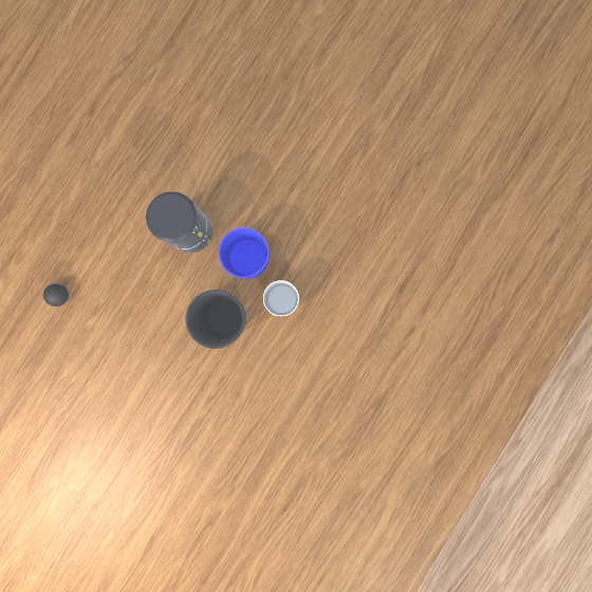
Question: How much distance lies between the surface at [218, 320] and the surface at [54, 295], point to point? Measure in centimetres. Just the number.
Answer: 24.0

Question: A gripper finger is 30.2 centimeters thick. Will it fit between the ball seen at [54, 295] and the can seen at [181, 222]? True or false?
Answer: False

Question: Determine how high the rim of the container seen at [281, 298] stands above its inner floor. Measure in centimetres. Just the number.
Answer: 6.0

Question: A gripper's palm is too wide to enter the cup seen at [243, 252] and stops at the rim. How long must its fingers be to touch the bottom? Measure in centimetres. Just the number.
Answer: 6.4

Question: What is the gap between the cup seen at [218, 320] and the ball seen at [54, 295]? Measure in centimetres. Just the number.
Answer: 19.9

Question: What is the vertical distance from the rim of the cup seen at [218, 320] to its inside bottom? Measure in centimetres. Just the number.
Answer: 8.6

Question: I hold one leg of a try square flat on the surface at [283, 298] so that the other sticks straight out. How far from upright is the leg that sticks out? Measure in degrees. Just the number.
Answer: 0

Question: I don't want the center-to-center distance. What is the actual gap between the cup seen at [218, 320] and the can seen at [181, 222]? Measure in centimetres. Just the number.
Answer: 7.0

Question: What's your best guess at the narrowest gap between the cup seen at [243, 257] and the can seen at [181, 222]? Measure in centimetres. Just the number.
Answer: 2.9

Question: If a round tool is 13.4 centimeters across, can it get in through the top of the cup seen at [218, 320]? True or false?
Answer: False

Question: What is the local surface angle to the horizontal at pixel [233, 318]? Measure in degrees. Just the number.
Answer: 0

